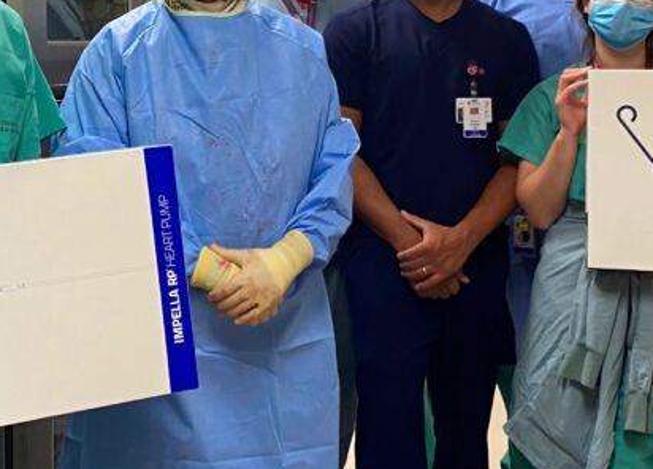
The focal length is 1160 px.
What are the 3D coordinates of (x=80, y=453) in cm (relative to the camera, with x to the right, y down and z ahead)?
(-43, 38, 200)

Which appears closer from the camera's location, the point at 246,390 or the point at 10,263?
the point at 10,263

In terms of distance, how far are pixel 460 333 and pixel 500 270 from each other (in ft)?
0.52

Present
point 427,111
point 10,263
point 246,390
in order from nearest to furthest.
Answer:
point 10,263, point 246,390, point 427,111

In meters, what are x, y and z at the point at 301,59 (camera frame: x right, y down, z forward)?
(-0.04, -0.32, 2.08)

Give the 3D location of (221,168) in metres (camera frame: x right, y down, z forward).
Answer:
(-0.18, -0.11, 1.97)

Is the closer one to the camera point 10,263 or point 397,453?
point 10,263

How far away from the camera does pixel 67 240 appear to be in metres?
1.72

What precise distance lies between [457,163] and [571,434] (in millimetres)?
569

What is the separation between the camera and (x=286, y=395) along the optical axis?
6.63 ft

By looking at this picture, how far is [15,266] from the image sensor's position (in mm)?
1674

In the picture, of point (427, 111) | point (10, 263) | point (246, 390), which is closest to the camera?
point (10, 263)

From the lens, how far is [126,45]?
6.56ft

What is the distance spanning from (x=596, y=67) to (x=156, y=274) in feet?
3.41

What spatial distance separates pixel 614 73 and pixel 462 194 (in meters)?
0.42

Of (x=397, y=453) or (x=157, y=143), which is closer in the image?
(x=157, y=143)

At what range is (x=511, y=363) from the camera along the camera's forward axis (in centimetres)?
261

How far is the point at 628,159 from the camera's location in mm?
2148

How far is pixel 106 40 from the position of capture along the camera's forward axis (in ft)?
6.58

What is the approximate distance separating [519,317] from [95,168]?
1.22 metres

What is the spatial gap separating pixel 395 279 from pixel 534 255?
405 mm

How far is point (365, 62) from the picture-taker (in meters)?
2.39

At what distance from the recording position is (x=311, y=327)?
6.77ft
